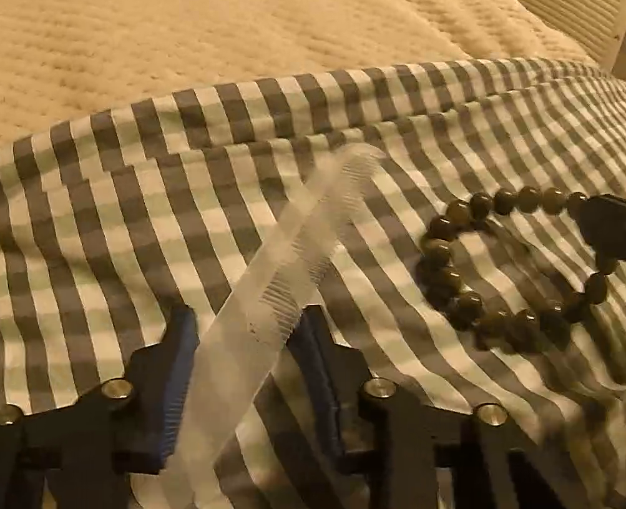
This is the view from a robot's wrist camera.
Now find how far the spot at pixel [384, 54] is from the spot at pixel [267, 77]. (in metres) 0.07 m
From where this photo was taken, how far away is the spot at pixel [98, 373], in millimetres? 96 mm
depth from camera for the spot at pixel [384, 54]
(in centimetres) 19 cm
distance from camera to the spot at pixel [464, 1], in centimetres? 25 cm
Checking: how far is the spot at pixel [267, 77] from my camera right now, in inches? 6 in
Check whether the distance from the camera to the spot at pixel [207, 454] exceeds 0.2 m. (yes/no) no
